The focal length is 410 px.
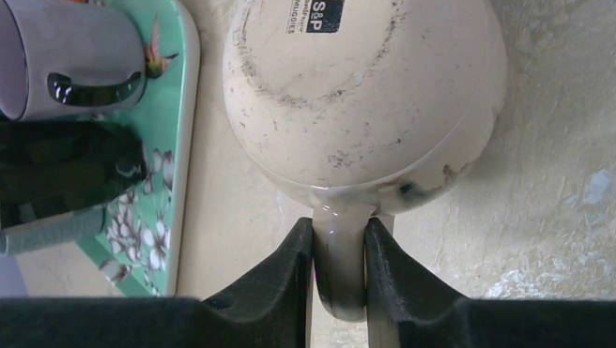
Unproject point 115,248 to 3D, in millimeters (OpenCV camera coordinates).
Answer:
(-207, 81, 459)

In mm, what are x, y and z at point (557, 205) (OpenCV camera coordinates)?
(111, 14, 171)

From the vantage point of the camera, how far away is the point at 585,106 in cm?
15.7

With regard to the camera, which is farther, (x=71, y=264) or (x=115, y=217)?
(x=71, y=264)

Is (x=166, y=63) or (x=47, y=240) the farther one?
(x=47, y=240)

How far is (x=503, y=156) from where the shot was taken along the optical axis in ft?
0.597

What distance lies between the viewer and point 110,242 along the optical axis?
1.527ft

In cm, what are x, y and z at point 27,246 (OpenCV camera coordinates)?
(-26.9, 7.0, 41.4)

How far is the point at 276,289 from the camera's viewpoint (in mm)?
82

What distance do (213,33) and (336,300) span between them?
0.746 feet

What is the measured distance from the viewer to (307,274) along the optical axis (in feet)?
0.299

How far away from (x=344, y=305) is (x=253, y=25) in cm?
9.3

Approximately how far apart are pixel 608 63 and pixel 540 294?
106 millimetres

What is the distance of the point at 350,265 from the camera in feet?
0.419

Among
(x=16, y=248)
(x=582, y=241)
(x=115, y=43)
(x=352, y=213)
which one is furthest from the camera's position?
(x=16, y=248)

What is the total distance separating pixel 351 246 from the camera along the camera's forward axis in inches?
5.01

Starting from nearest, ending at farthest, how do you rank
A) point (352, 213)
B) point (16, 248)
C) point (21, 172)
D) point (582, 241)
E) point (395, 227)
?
point (352, 213)
point (582, 241)
point (395, 227)
point (21, 172)
point (16, 248)

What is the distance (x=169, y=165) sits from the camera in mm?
357

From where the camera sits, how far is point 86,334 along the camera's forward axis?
34 millimetres

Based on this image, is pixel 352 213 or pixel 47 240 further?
pixel 47 240

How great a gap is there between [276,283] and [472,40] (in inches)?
3.16

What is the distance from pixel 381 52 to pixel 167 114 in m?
0.271

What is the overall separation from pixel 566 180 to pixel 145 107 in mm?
323
